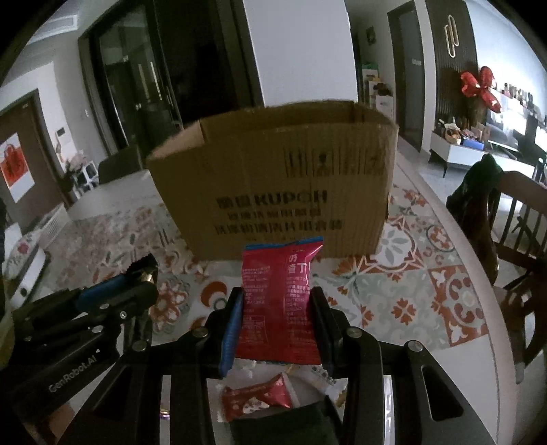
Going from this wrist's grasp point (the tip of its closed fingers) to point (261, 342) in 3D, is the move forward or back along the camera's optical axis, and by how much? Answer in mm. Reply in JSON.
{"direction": "back", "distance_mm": 32}

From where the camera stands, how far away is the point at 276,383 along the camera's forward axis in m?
0.136

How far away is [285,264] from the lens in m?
0.112

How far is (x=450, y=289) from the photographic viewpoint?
0.170 meters

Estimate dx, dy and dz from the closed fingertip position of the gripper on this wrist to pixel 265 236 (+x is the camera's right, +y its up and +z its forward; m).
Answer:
(-0.013, 0.036, 0.090)

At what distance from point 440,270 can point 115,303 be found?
0.305 m

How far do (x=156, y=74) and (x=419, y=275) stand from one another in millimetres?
1859

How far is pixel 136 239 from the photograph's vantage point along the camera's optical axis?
337mm

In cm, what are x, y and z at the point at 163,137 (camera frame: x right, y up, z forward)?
(-95.0, 82.3, 144.3)

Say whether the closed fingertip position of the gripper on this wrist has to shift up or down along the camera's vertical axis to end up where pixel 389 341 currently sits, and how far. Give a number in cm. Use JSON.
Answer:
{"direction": "down", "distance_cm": 5.9}

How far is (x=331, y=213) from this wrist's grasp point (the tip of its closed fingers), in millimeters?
96

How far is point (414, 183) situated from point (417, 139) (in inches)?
104.90

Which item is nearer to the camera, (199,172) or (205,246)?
(199,172)

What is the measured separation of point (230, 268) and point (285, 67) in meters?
1.256

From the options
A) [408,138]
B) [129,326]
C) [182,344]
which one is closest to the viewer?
[182,344]

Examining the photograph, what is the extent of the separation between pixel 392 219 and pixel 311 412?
255mm

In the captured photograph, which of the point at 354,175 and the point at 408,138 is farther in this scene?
the point at 408,138

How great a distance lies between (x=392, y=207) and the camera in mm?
285

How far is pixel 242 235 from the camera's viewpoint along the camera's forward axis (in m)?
0.222

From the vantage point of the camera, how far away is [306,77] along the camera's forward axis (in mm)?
991

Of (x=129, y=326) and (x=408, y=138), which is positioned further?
(x=408, y=138)

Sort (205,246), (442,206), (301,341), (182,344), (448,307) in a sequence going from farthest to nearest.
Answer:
(442,206), (205,246), (448,307), (301,341), (182,344)

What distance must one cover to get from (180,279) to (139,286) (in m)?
0.136

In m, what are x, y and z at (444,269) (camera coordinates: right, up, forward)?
(0.199, -0.040, 0.190)

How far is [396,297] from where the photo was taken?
184mm

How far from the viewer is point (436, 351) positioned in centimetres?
13.0

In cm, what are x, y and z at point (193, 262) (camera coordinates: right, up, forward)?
(-11.3, -3.6, 26.8)
